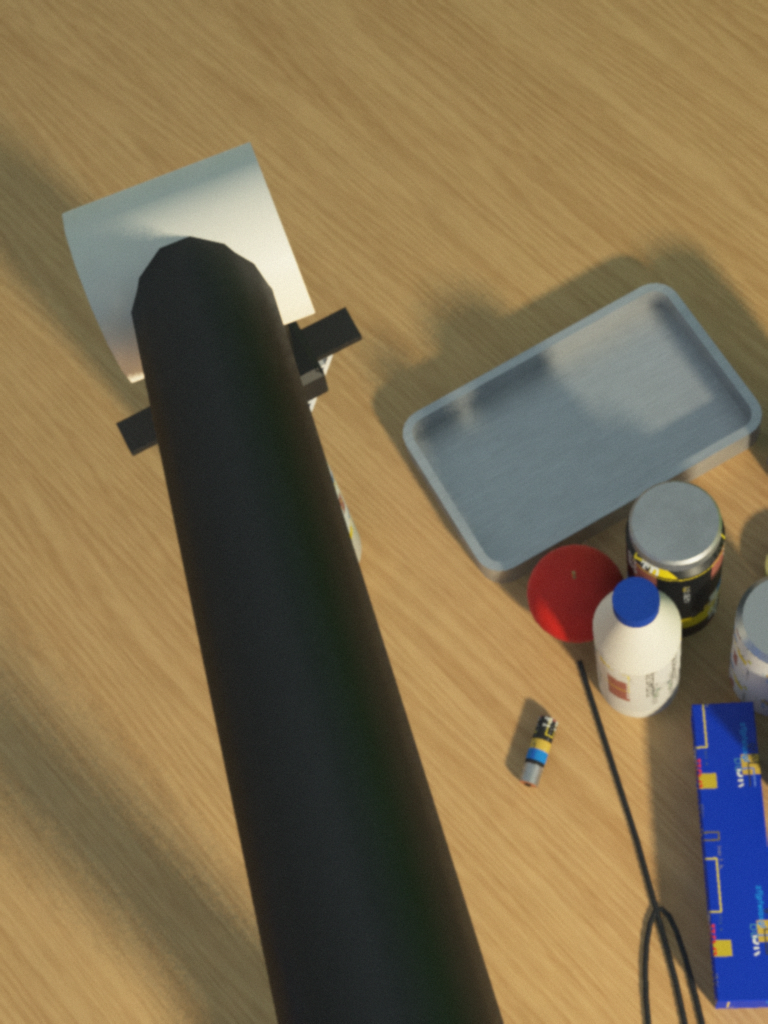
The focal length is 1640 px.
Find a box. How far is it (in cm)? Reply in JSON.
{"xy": [733, 851], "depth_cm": 109.5}
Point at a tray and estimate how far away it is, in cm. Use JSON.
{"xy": [580, 430], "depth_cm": 127.3}
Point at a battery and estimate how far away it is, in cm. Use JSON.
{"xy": [538, 751], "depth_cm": 116.7}
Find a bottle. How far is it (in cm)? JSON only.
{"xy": [637, 648], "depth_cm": 106.2}
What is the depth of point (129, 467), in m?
1.325
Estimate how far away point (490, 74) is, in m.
1.424
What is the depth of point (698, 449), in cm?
125.2
